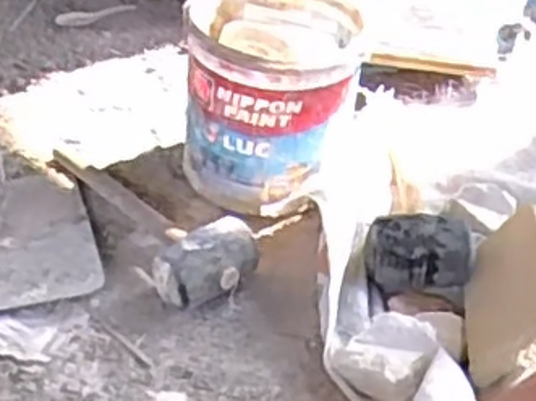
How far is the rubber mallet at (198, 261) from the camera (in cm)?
83.8
